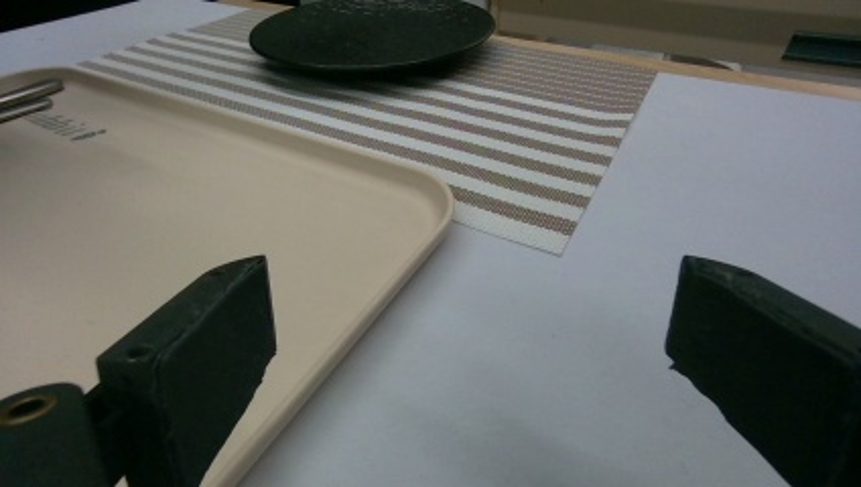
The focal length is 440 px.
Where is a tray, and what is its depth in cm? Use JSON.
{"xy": [157, 187], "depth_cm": 23.4}
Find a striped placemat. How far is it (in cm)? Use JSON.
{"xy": [512, 126], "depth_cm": 28.1}
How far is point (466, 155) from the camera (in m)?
0.255
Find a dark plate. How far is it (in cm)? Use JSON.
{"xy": [334, 35], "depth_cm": 39.9}
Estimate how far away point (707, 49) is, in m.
1.189
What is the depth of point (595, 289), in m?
0.177
